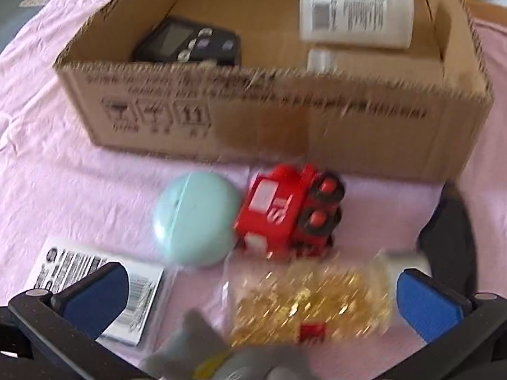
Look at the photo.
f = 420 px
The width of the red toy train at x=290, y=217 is 5.0 cm.
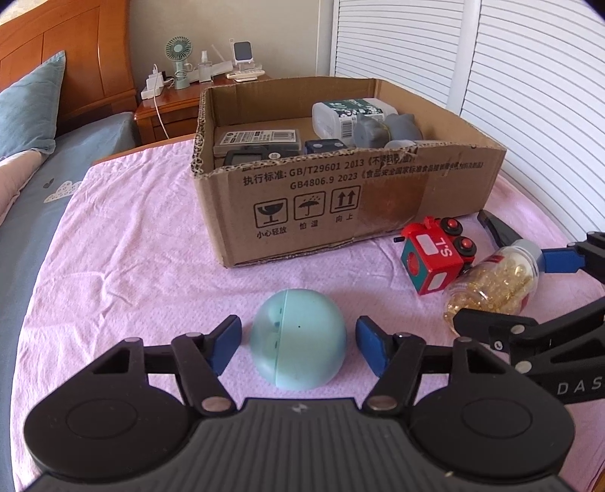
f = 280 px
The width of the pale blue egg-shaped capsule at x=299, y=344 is 4.7 cm.
